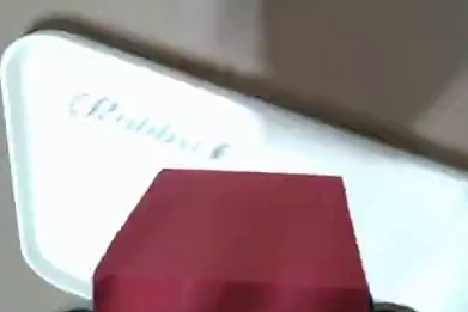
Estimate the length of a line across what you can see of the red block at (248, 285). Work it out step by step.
Actual span ≈ 6.2 cm
Opposite edges: (93, 285), (365, 285)
Span in pixels = 365 − 93 = 272 px
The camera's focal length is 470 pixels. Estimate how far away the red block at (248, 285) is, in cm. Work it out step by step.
Depth = focal length × actual span ÷ span in pixels = 470 × 6.2 ÷ 272 = 10.7 cm
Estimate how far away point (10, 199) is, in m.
0.290
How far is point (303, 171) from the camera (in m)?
0.230
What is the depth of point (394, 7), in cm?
17.4
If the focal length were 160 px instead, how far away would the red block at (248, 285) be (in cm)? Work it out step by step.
Depth = focal length × actual span ÷ span in pixels = 160 × 6.2 ÷ 272 = 3.6 cm
